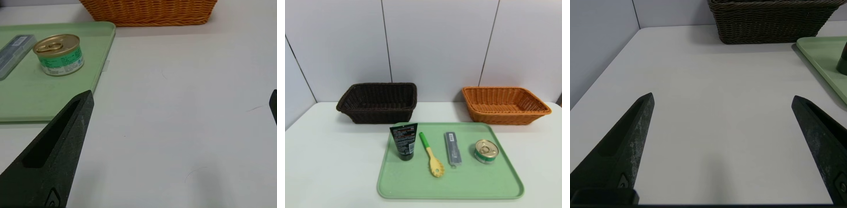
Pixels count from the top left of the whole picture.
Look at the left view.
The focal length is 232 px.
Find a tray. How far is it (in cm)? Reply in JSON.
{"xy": [20, 98], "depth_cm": 30.0}
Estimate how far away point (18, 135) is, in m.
0.254
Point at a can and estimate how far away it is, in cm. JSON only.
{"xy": [58, 54], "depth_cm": 31.2}
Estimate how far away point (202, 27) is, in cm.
44.0
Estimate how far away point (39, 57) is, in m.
0.315
